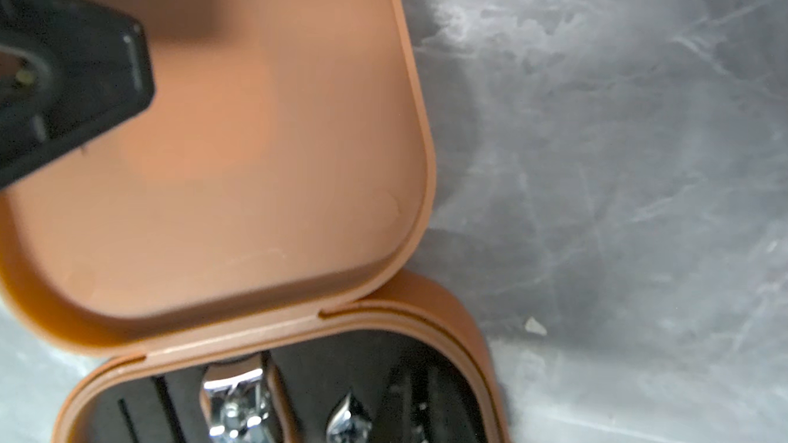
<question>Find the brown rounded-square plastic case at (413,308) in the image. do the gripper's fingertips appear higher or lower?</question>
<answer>Lower</answer>
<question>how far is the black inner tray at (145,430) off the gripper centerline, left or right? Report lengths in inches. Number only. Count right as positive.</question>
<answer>-2.6</answer>
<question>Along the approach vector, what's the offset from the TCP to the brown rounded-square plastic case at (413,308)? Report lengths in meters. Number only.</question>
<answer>0.006</answer>
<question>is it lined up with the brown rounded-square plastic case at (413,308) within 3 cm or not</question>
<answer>Yes</answer>
